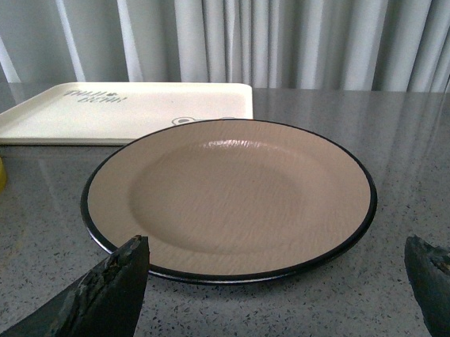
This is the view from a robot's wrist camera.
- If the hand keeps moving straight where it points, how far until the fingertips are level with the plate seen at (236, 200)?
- 0.154 metres
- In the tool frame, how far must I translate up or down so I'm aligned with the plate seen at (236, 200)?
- down 0.089 metres
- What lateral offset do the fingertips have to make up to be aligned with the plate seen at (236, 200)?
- left 0.015 metres
